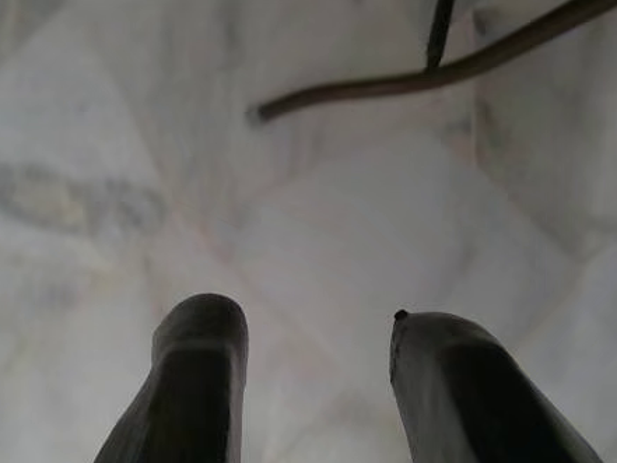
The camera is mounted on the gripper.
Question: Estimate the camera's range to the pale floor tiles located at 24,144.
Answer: Around 0.703 meters.

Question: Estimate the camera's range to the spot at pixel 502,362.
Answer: Around 0.075 meters.

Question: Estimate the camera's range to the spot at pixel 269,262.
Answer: Around 0.648 meters.

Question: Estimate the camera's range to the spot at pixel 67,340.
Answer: Around 0.634 meters.

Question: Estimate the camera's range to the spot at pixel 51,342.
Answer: Around 0.635 meters.

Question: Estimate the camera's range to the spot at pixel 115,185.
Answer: Around 0.673 meters.

